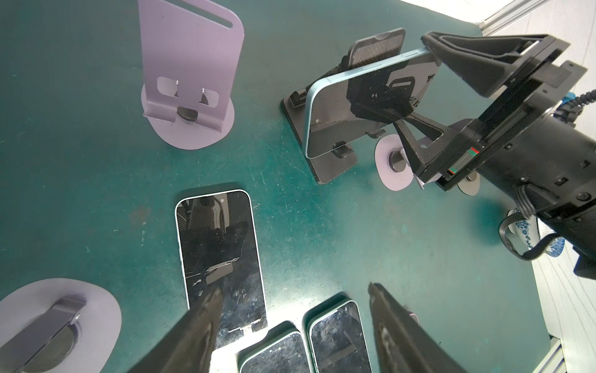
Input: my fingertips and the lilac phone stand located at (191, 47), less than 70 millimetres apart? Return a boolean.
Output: False
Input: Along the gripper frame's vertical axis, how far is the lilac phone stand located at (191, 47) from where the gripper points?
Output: Up by 99 millimetres
